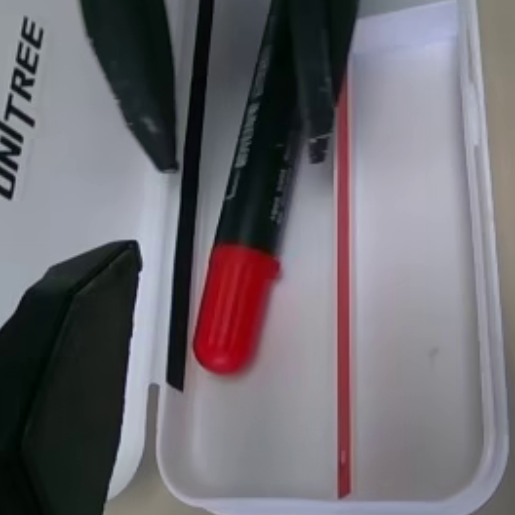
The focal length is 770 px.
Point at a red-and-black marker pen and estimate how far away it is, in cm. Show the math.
Location: (246, 266)
Opposite edges: (230, 170), (291, 184)
Size in pixels = √((291 − 230)² + (184 − 170)²) = 63 px
True size ≈ 1.8 cm
Distance = focal length × true size ÷ size in pixels = 770 × 1.8 ÷ 63 = 22.0 cm
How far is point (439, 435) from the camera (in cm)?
18.5
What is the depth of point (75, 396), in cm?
9.6
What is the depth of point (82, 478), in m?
0.097
